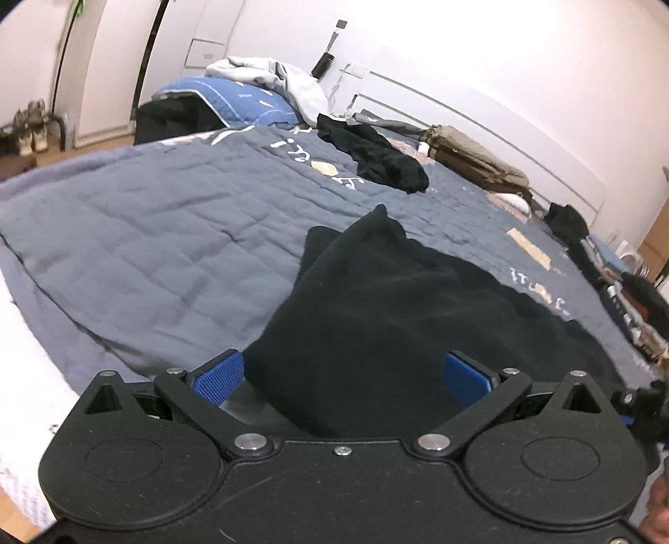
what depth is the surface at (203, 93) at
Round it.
69cm
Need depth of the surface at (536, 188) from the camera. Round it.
157cm
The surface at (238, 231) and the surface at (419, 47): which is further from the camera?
the surface at (419, 47)
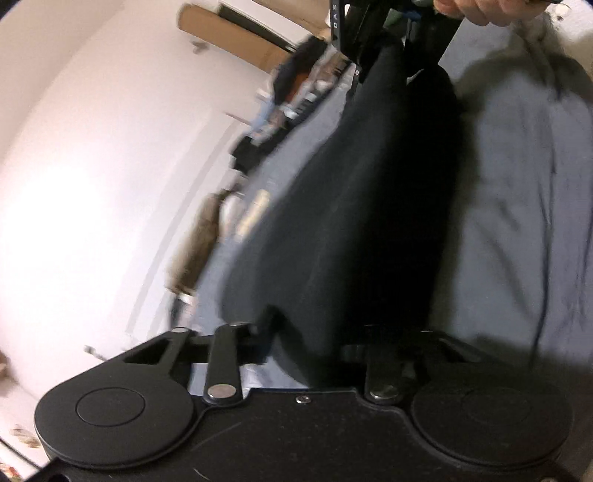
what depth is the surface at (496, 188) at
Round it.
12cm
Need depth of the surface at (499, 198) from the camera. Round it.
11cm
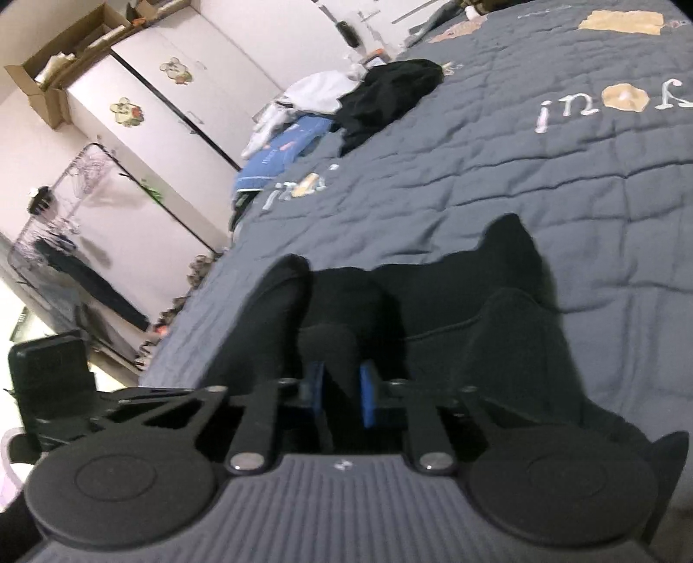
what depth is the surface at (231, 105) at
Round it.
184cm
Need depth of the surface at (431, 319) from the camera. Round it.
17cm
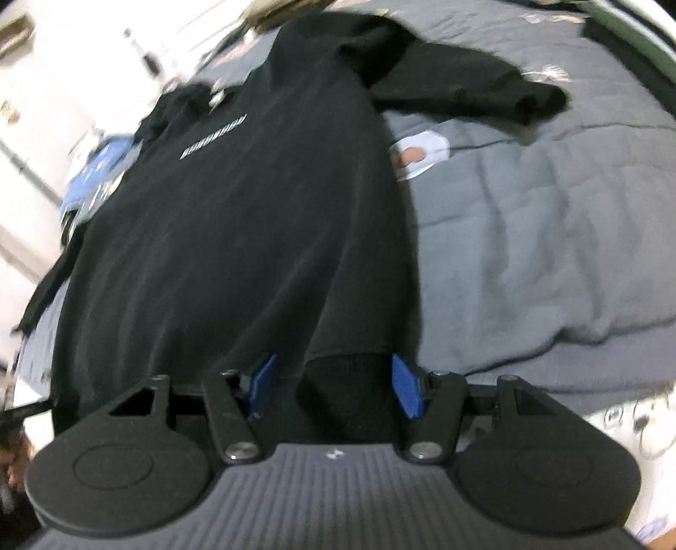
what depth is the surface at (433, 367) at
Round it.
16cm
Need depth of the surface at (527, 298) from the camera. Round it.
15cm
